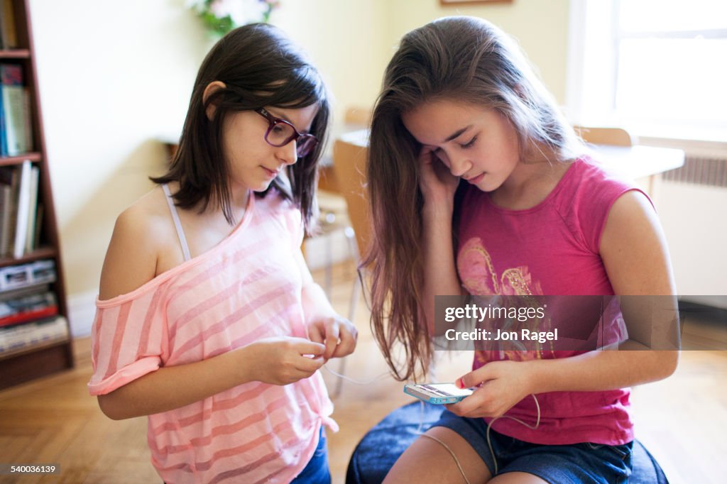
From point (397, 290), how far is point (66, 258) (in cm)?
190

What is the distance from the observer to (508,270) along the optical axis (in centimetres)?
108

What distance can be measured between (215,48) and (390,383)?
1.50m

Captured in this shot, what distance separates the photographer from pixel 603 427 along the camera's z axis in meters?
1.02

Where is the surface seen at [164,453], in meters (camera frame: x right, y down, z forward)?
(-0.33, 0.35, 1.04)

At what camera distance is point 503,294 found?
3.58ft

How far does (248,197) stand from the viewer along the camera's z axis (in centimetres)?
114

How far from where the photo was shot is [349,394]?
2.15 meters

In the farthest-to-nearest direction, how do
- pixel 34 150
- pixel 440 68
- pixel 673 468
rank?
1. pixel 34 150
2. pixel 673 468
3. pixel 440 68

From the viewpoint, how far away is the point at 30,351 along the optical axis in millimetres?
2236

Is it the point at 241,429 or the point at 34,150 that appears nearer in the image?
the point at 241,429

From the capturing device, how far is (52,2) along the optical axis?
7.88 ft

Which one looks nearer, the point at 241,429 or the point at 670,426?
the point at 241,429

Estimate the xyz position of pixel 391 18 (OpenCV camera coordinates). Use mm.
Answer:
(158, -1261, 3562)

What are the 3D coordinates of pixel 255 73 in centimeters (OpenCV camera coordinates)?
(-17, -26, 98)

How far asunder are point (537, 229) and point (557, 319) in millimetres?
151

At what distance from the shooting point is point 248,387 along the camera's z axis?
41.6 inches

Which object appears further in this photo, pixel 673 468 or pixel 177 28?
pixel 177 28

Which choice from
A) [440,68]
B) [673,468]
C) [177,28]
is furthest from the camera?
[177,28]

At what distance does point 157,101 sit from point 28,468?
163 centimetres

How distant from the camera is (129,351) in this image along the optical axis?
3.09 ft

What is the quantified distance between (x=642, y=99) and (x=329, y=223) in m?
1.55

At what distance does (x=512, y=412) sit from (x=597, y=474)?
164 mm
